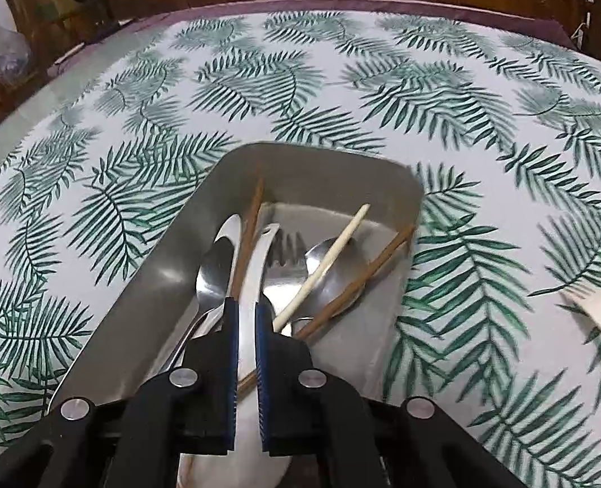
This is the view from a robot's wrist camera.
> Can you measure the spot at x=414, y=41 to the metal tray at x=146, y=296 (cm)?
Looks like 46.7 cm.
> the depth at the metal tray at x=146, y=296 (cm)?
About 16.8 cm.
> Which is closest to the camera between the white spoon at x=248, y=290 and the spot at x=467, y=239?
Should be the white spoon at x=248, y=290.
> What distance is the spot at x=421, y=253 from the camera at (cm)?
21.1 cm from the camera.
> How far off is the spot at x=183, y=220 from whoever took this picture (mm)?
The depth is 185 mm.
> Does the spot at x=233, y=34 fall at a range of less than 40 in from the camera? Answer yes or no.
yes
